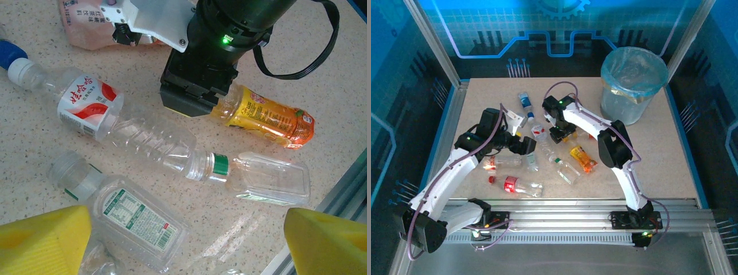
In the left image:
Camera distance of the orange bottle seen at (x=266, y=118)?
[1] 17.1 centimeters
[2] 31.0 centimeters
[2] 31.0 centimeters
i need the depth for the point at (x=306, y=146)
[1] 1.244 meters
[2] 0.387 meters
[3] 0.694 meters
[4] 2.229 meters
[2] 0.387 meters
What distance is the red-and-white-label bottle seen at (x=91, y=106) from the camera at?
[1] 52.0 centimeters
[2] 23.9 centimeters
[2] 23.9 centimeters
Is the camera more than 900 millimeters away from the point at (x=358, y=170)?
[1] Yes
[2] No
[2] No
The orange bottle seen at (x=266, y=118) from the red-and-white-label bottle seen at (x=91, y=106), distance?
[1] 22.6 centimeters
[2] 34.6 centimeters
[1] 22.6 centimeters
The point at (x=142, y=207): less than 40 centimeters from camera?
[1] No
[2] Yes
[2] Yes
